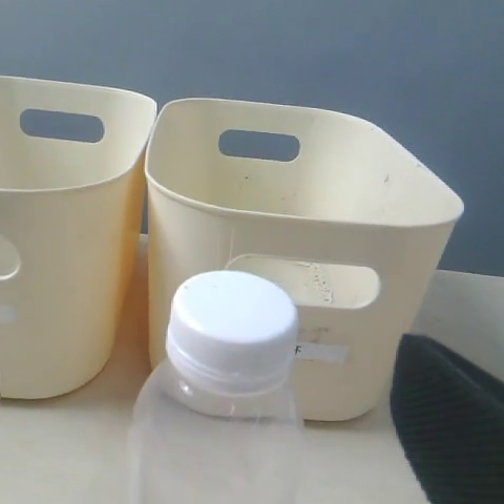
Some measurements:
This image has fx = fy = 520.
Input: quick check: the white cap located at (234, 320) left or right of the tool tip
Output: right
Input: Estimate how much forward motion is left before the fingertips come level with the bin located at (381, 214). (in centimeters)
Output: ~25.8 centimeters
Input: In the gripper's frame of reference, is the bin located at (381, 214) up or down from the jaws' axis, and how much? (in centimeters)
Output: 5.1 centimeters down
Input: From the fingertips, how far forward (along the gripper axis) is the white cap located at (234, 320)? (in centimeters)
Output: ~2.8 centimeters
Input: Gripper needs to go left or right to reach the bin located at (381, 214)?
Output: right
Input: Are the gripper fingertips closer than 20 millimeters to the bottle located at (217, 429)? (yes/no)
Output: no
